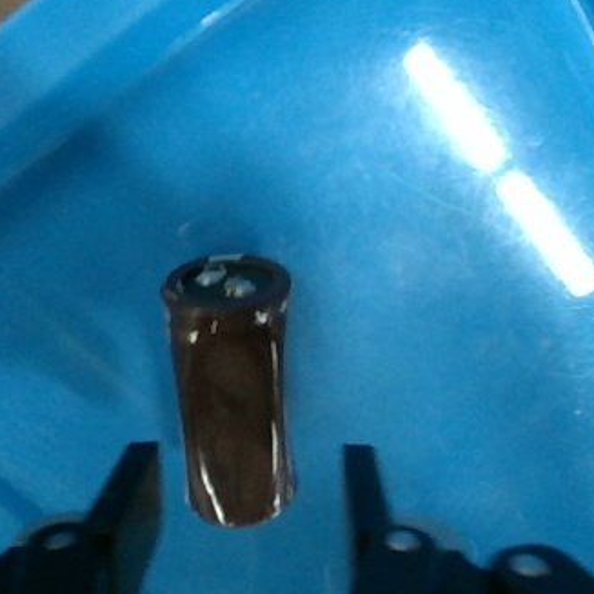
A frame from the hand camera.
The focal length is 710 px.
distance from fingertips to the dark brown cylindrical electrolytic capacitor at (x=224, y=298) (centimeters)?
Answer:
5.3 cm.
